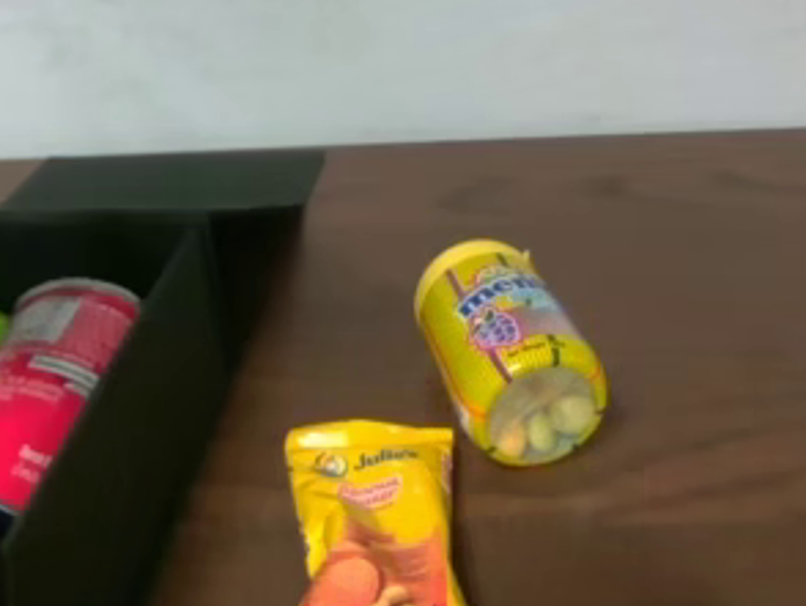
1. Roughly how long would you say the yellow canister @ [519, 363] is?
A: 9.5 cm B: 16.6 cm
A: 9.5 cm
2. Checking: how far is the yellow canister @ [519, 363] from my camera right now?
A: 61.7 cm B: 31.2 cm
B: 31.2 cm
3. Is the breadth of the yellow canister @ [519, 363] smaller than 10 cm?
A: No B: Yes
B: Yes
